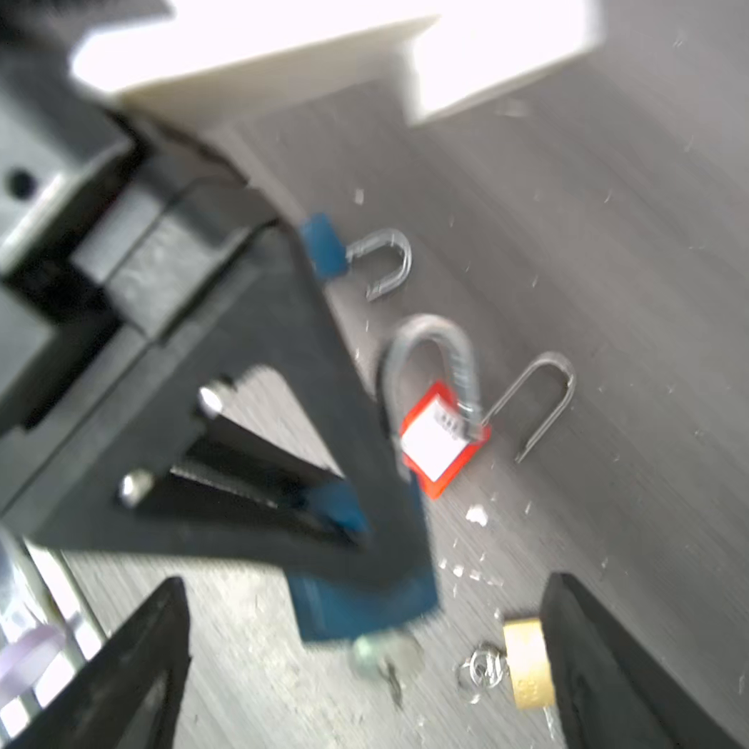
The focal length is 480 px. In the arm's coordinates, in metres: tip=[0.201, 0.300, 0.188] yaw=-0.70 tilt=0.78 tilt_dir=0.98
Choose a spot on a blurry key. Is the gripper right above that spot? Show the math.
Blurry key: pixel (374, 653)
Where the gripper would land: (374, 583)
Gap right in the image: about -0.016 m
Gap up in the image: about -0.058 m
Image right, in the arm's axes = (cos(yaw), sin(yaw)) = (cos(-0.70), sin(-0.70)) = (0.765, -0.644)
Image up, in the arm's axes = (-sin(yaw), cos(yaw)) = (0.644, 0.765)
Move = gap right * image right + gap up * image up = -0.016 * (0.765, -0.644) + (-0.058) * (0.644, 0.765) = (-0.050, -0.034) m
Goal = tip + move = (0.201, 0.300) + (-0.050, -0.034) = (0.151, 0.266) m
Distance to move = sqrt((-0.050)^2 + (-0.034)^2) = 0.060 m
Lined up (within 0.02 m)? 0.060 >= 0.02, so no
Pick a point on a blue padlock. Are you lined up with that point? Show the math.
Blue padlock: pixel (361, 608)
Where the gripper would land: (374, 583)
Gap right in the image: about -0.005 m
Gap up in the image: about -0.007 m
Image right, in the arm's axes = (cos(yaw), sin(yaw)) = (cos(-0.70), sin(-0.70)) = (0.765, -0.644)
Image up, in the arm's axes = (-sin(yaw), cos(yaw)) = (0.644, 0.765)
Move = gap right * image right + gap up * image up = -0.005 * (0.765, -0.644) + (-0.007) * (0.644, 0.765) = (-0.008, -0.002) m
Goal = tip + move = (0.201, 0.300) + (-0.008, -0.002) = (0.193, 0.298) m
Distance to move = sqrt((-0.008)^2 + (-0.002)^2) = 0.008 m
Lined up (within 0.02 m)? 0.008 < 0.02, so yes
